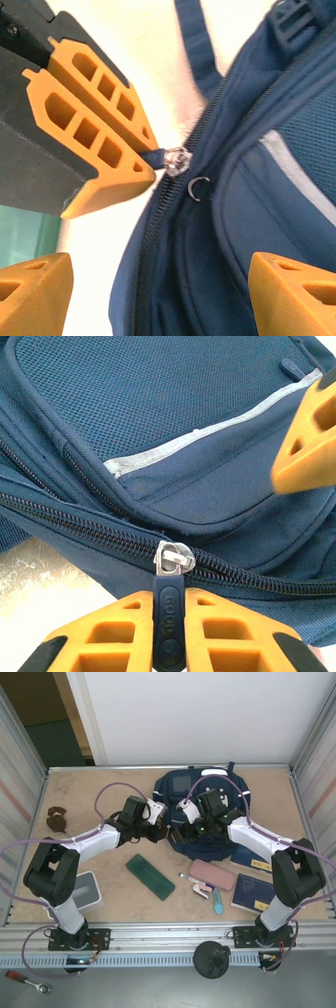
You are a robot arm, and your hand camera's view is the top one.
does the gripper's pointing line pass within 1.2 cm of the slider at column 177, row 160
Nope
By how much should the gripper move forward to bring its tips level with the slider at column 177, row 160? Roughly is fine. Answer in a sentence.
Depth-wise, along the approach, the slider at column 177, row 160 lies in front of the fingers by 4 cm.
